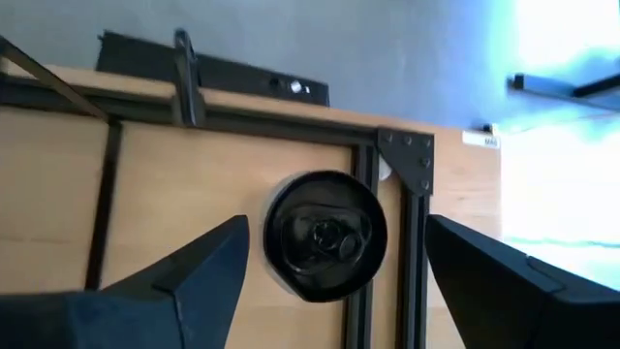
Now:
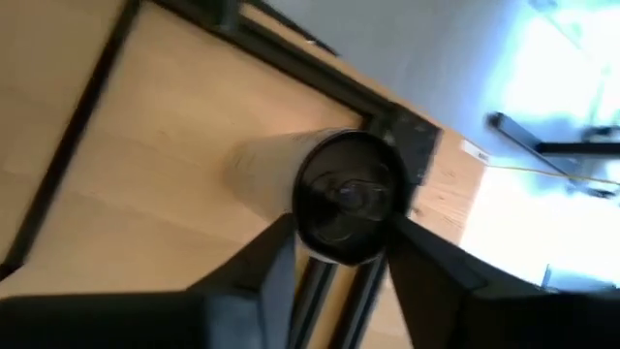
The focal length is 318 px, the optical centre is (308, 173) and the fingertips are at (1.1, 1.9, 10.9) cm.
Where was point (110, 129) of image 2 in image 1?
[124, 240]
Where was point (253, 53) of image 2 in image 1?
[234, 131]
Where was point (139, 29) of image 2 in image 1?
[127, 147]
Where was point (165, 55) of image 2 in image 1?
[155, 161]
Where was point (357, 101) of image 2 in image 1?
[340, 137]
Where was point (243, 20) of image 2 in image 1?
[211, 108]
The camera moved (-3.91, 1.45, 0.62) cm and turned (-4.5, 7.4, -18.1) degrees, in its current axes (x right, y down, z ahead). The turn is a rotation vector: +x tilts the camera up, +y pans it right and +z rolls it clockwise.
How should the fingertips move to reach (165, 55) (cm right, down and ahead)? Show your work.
Same point in image 1: (155, 161)
Lens distortion: small
Without the rotation = (155, 161) rotated by (4.5, -7.4, 18.1) degrees = (116, 76)
Shift in x = 116 - 165 = -49 px
Pixels from centre = 116 - 308 = -192 px
Depth = (focal length · move right - pixels from centre · move ahead) / shift = (318 · (-3.91) - (-192) · 0.62) / (-49) = (-1243.38 - (-119.04)) / (-49) = -1124.34 / (-49) = 22.9 cm
Right of the camera = (x - centre x) · depth / focal length = (165 - 308) · 22.9 / 318 = -10.3 cm
Down from the camera = (y - centre y) · depth / focal length = (55 - 173) · 22.9 / 318 = -8.5 cm
Offset = (right, down, depth) - fingertips = (-10.3, -8.5, 22.9) - (1.1, 1.9, 10.9) = (-11.4, -10.4, 12.0) cm
Between the fingers? no
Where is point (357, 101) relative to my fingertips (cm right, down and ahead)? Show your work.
Same point in image 1: (340, 137)
Lens distortion: small
Without the rotation = (340, 137) rotated by (4.5, -7.4, 18.1) degrees = (313, 118)
Shift in x = 313 - 357 = -44 px
Pixels from centre = 313 - 308 = 5 px
Depth = (focal length · move right - pixels from centre · move ahead) / shift = (318 · (-3.91) - 5 · 0.62) / (-44) = (-1243.38 - 3.1) / (-44) = -1246.48 / (-44) = 28.3 cm
Right of the camera = (x - centre x) · depth / focal length = (357 - 308) · 28.3 / 318 = 4.4 cm
Down from the camera = (y - centre y) · depth / focal length = (101 - 173) · 28.3 / 318 = -6.4 cm
Offset = (right, down, depth) - fingertips = (4.4, -6.4, 28.3) - (1.1, 1.9, 10.9) = (3.3, -8.3, 17.4) cm
Between the fingers? no
